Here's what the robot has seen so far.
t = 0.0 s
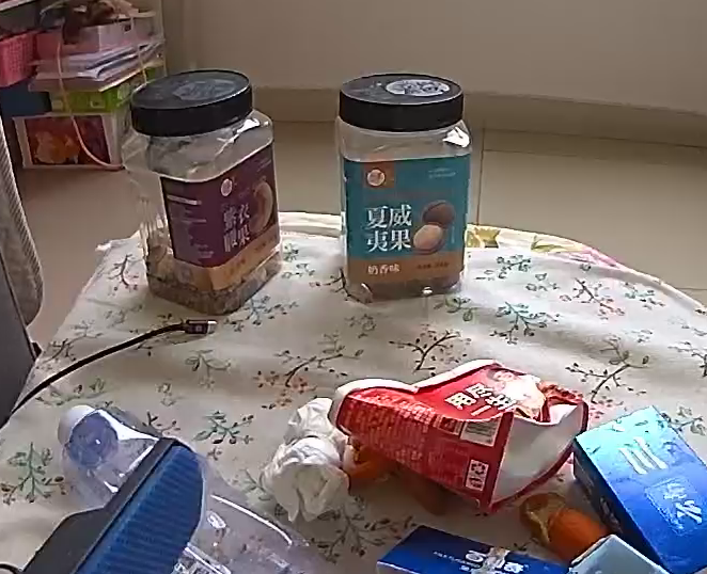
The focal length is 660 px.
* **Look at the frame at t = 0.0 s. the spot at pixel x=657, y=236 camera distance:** 114 cm
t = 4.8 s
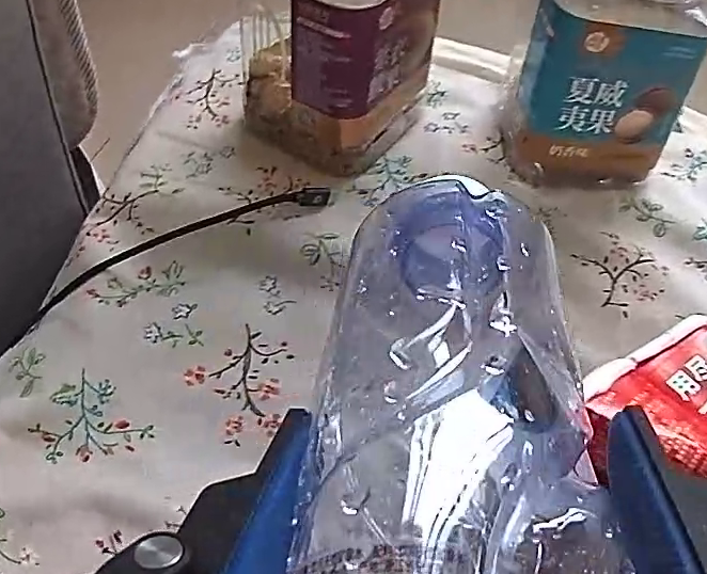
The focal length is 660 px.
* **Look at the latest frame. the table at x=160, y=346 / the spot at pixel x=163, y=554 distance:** 23 cm
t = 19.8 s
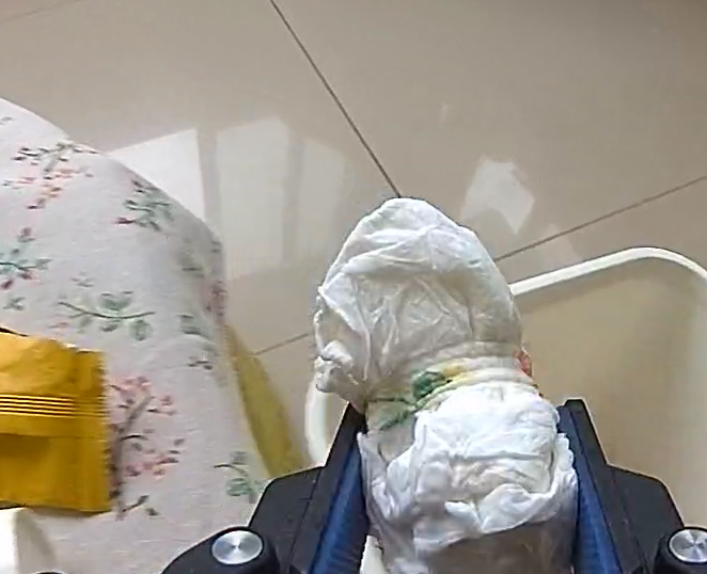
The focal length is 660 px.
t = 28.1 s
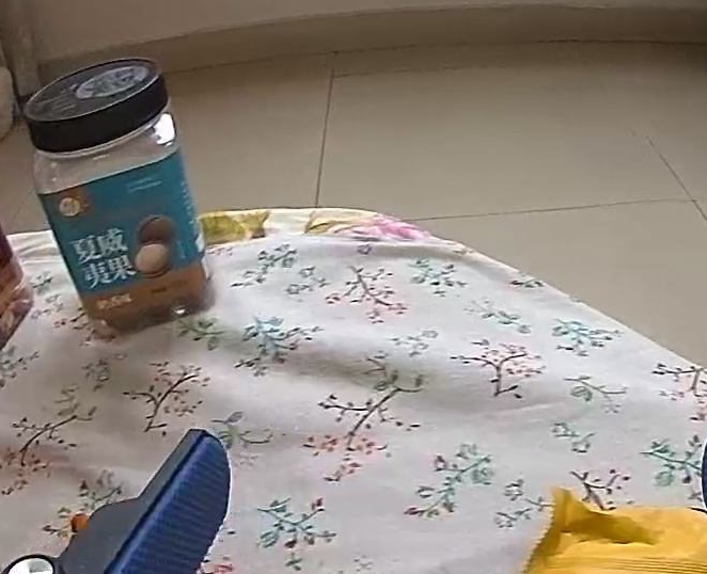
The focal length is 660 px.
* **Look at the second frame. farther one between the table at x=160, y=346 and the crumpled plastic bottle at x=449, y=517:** The table
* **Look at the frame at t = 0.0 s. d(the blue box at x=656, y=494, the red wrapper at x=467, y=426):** 10 cm
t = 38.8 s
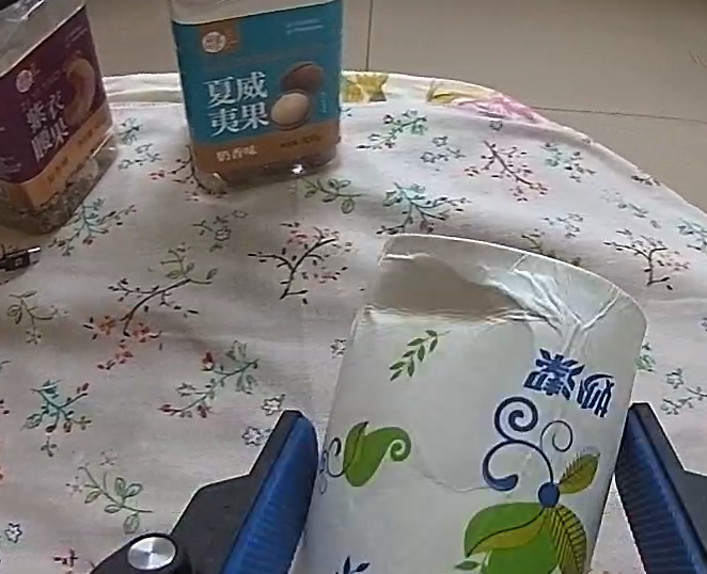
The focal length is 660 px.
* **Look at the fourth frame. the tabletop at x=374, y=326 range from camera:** 41 cm
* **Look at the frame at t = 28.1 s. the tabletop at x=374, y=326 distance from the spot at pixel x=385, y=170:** 72 cm
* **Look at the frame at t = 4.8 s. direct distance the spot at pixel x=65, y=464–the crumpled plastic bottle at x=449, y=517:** 23 cm
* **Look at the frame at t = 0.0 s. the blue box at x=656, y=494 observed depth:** 28 cm
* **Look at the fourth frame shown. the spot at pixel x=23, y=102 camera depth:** 149 cm
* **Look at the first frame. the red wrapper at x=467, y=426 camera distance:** 29 cm
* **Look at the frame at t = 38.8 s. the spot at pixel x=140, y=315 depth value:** 33 cm
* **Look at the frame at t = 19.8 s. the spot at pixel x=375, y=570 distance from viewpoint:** 22 cm
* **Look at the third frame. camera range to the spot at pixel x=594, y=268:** 30 cm
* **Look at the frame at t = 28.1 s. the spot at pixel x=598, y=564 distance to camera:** 26 cm
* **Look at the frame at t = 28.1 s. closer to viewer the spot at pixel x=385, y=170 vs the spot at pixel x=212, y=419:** The spot at pixel x=212, y=419
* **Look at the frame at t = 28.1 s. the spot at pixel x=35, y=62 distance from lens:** 148 cm
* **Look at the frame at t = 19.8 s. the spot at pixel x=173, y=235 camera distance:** 32 cm
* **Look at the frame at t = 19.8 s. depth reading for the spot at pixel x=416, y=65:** 78 cm
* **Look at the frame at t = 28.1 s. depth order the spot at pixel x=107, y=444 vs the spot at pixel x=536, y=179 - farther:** The spot at pixel x=536, y=179
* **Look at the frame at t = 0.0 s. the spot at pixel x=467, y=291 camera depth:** 51 cm
